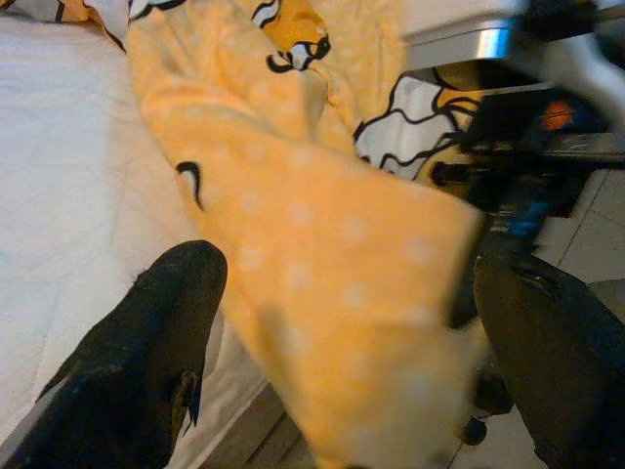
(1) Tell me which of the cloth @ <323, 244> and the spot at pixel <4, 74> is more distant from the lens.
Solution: That's the spot at pixel <4, 74>.
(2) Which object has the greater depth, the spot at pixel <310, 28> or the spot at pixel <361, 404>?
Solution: The spot at pixel <310, 28> is the farther one.
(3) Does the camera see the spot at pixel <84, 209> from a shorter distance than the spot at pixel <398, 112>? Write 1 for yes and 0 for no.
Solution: 1
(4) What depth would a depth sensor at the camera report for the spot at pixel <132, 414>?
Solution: The depth is 6.1 cm.
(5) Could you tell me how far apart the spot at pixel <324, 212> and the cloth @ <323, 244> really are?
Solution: About 1.4 cm.
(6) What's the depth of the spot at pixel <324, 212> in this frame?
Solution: Close to 17.5 cm.
